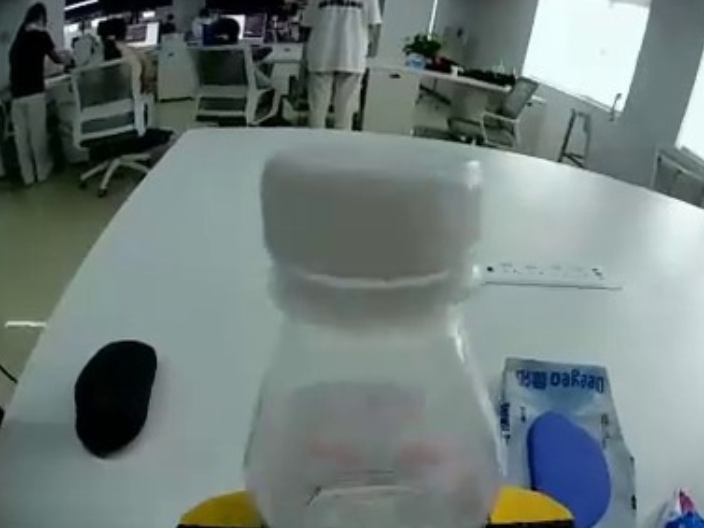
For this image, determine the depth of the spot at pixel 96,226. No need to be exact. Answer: 192 cm
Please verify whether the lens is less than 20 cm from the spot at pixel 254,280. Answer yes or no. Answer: no
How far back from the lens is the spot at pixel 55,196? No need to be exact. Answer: 223 cm
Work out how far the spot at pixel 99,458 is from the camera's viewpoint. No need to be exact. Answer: 22 cm
